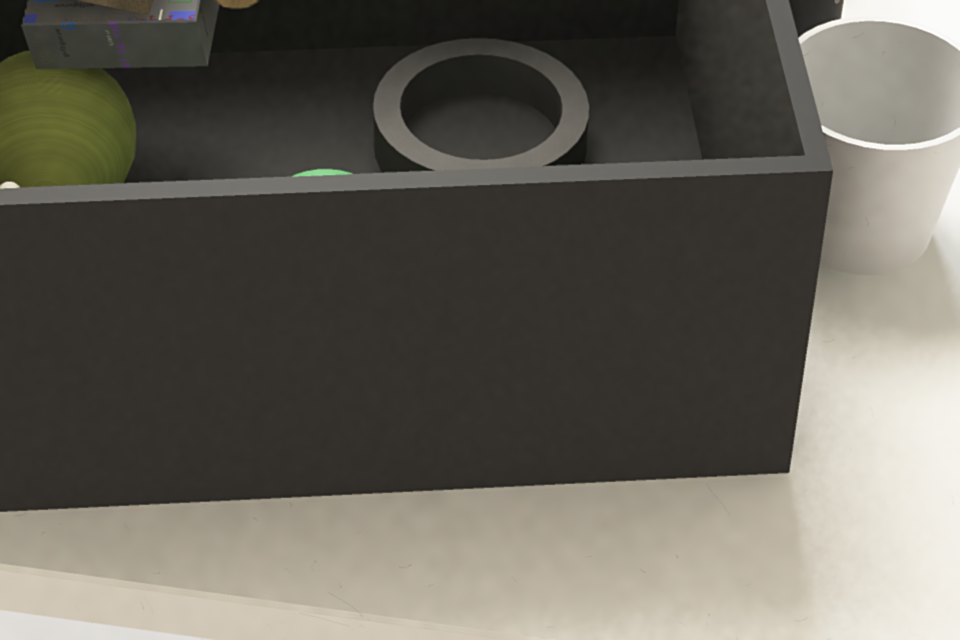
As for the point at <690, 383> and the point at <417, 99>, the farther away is the point at <417, 99>.
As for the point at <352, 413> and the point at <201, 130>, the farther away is the point at <201, 130>.
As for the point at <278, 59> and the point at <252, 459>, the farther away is the point at <278, 59>.
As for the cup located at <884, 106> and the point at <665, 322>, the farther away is the cup located at <884, 106>.
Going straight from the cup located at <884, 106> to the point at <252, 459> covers 1 foot.
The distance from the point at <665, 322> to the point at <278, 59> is 1 foot.
